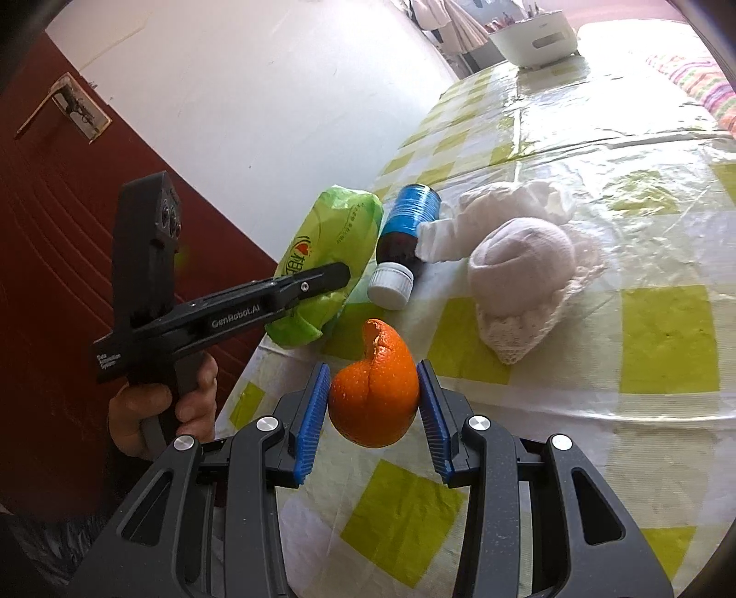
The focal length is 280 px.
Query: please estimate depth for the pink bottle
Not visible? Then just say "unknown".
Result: unknown
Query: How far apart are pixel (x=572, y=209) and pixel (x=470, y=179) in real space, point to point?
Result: 14.0 centimetres
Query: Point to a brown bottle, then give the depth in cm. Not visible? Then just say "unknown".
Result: (x=400, y=249), 21.7 centimetres
